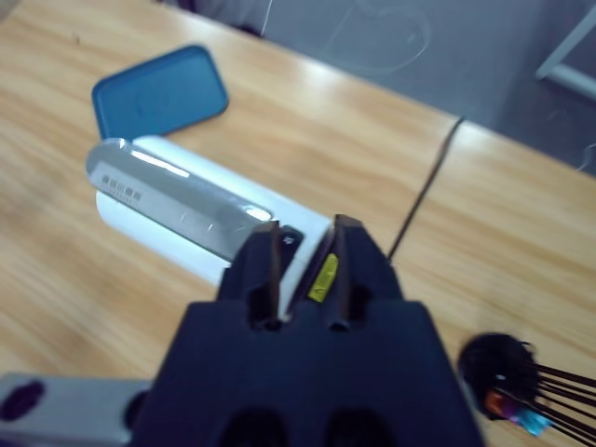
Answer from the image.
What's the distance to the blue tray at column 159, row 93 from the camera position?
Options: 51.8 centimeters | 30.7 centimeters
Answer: 51.8 centimeters
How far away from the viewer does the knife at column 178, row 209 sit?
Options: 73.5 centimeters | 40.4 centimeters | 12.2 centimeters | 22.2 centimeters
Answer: 22.2 centimeters
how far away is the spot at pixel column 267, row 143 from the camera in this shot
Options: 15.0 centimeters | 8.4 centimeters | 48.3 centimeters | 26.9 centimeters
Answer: 48.3 centimeters
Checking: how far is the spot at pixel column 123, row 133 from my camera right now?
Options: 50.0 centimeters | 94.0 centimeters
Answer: 50.0 centimeters
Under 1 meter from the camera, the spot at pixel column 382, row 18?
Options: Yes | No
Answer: No
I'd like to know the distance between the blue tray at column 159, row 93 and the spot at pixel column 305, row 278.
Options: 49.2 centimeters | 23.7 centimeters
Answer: 49.2 centimeters
